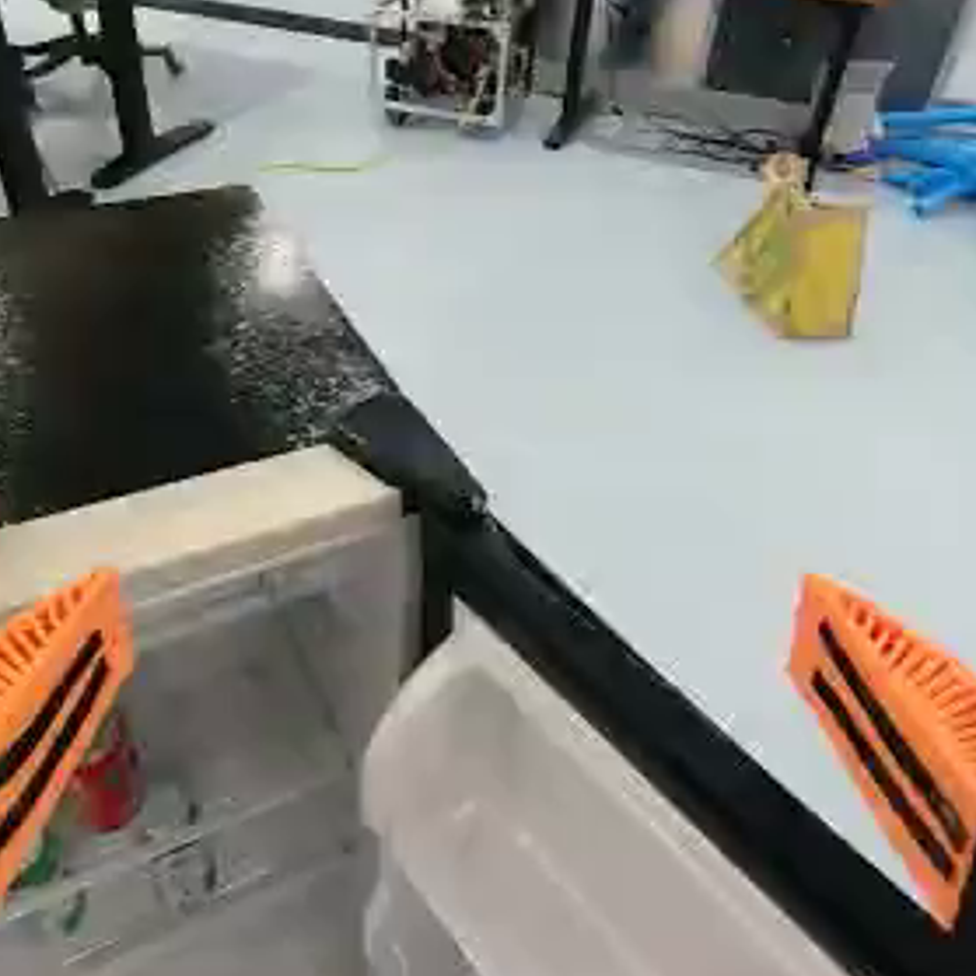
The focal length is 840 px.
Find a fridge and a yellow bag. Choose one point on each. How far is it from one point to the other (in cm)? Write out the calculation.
Fridge: pixel (407, 841), depth ≈ 43.3 cm
Yellow bag: pixel (795, 257), depth ≈ 207.0 cm
Gap across the image ≈ 105.4 cm
Depth gap = 207.0 - 43.3 = 163.7 cm
Distance = sqrt(gap across the image^2 + depth gap^2) = sqrt(105.4^2 + 163.7^2) = 194.7 cm
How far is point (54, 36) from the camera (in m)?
3.472
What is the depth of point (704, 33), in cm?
315.8
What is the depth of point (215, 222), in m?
0.642
